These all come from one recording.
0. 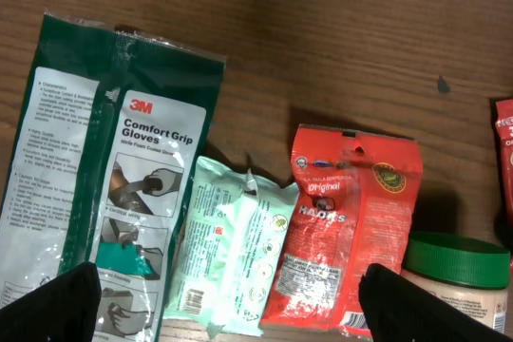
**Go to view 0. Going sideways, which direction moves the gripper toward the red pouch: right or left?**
right

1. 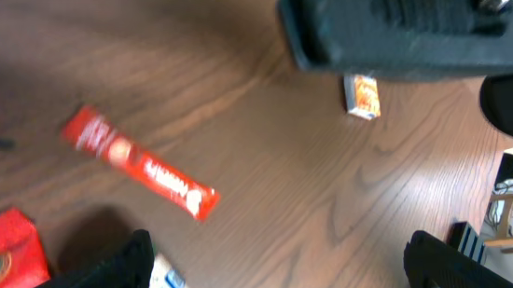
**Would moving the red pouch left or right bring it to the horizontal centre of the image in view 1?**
right

